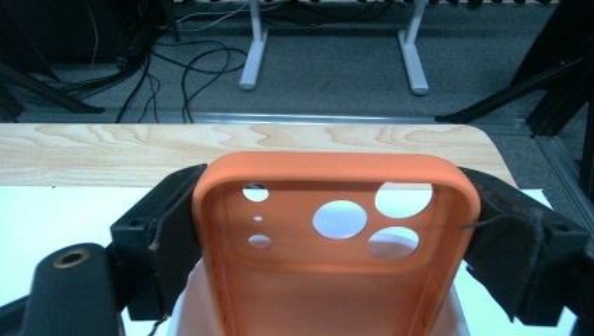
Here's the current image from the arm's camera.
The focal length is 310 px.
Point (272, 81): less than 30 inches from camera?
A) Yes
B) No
B)
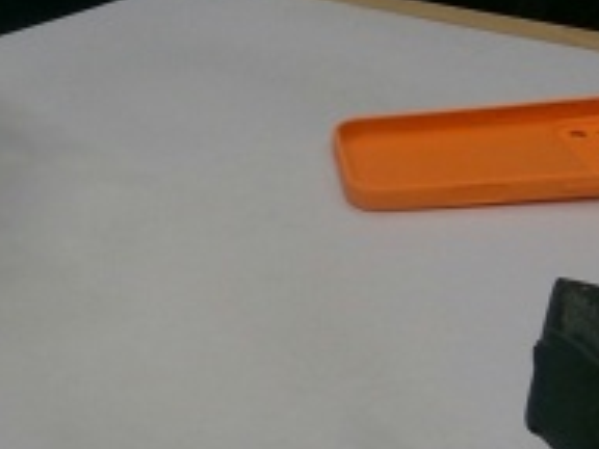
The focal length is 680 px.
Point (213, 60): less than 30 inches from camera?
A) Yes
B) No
A)
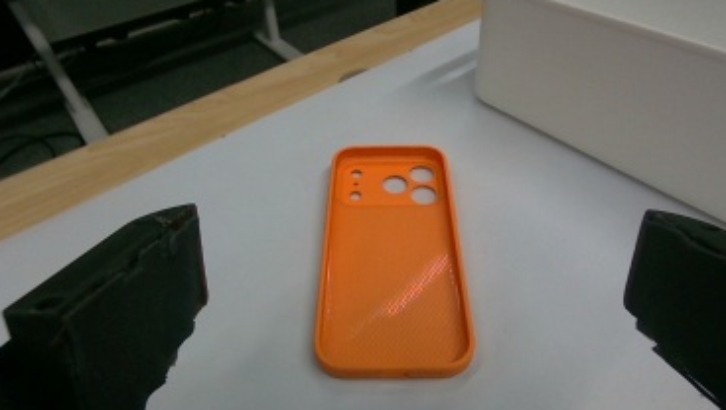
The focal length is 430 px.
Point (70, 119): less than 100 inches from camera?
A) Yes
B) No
A)
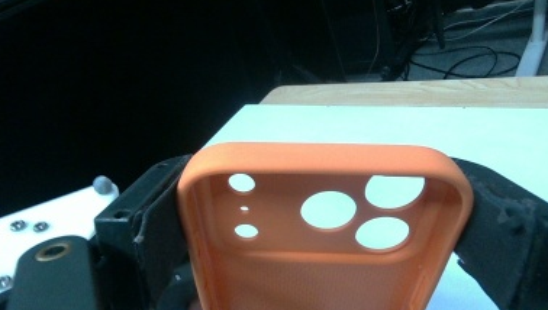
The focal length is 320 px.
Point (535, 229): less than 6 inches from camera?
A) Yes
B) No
A)
